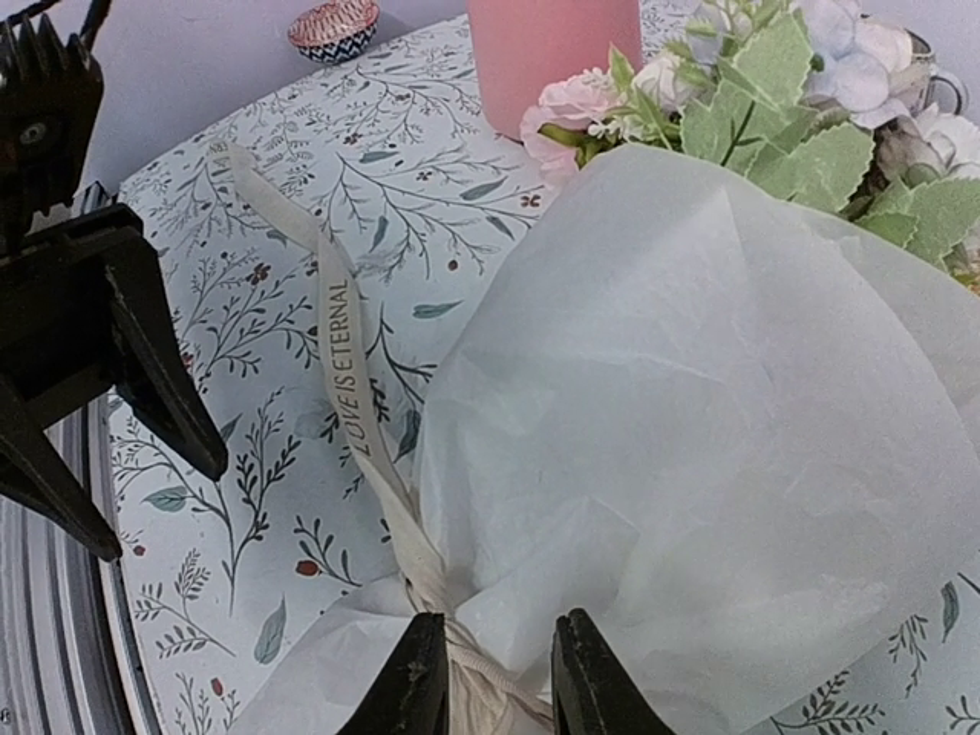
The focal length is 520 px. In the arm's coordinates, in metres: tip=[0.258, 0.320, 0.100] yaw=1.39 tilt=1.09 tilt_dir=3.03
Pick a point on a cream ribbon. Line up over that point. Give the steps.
Cream ribbon: at (484, 689)
Spot straight below the gripper: (523, 650)
Gap right in the picture: about -0.010 m
Gap up in the picture: about -0.011 m
Picture right, in the arm's axes = (cos(yaw), sin(yaw)) = (cos(1.39), sin(1.39)) = (0.180, 0.984)
Picture up, in the arm's axes = (-sin(yaw), cos(yaw)) = (-0.984, 0.180)
Move = gap right * picture right + gap up * picture up = -0.010 * (0.180, 0.984) + (-0.011) * (-0.984, 0.180) = (0.009, -0.012) m
Goal = tip + move = (0.258, 0.320) + (0.009, -0.012) = (0.267, 0.308) m
Distance to move = sqrt(0.009^2 + (-0.012)^2) = 0.015 m
Lined up to begin with (within 0.02 m)? 0.015 < 0.02, so yes
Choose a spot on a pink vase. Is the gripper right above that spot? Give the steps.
Pink vase: at (532, 45)
Spot straight below the gripper: (523, 650)
Gap right in the picture: about 0.029 m
Gap up in the picture: about 0.307 m
Picture right, in the arm's axes = (cos(yaw), sin(yaw)) = (cos(1.39), sin(1.39)) = (0.180, 0.984)
Picture up, in the arm's axes = (-sin(yaw), cos(yaw)) = (-0.984, 0.180)
Move = gap right * picture right + gap up * picture up = 0.029 * (0.180, 0.984) + 0.307 * (-0.984, 0.180) = (-0.297, 0.084) m
Goal = tip + move = (0.258, 0.320) + (-0.297, 0.084) = (-0.039, 0.404) m
Distance to move = sqrt((-0.297)^2 + 0.084^2) = 0.309 m
Lined up (within 0.02 m)? 0.309 >= 0.02, so no
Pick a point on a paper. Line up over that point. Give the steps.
Paper: at (702, 420)
Spot straight below the gripper: (523, 650)
Gap right in the picture: about 0.049 m
Gap up in the picture: about 0.044 m
Picture right, in the arm's axes = (cos(yaw), sin(yaw)) = (cos(1.39), sin(1.39)) = (0.180, 0.984)
Picture up, in the arm's axes = (-sin(yaw), cos(yaw)) = (-0.984, 0.180)
Move = gap right * picture right + gap up * picture up = 0.049 * (0.180, 0.984) + 0.044 * (-0.984, 0.180) = (-0.034, 0.056) m
Goal = tip + move = (0.258, 0.320) + (-0.034, 0.056) = (0.224, 0.376) m
Distance to move = sqrt((-0.034)^2 + 0.056^2) = 0.066 m
Lined up to begin with (within 0.02 m)? 0.066 >= 0.02, so no
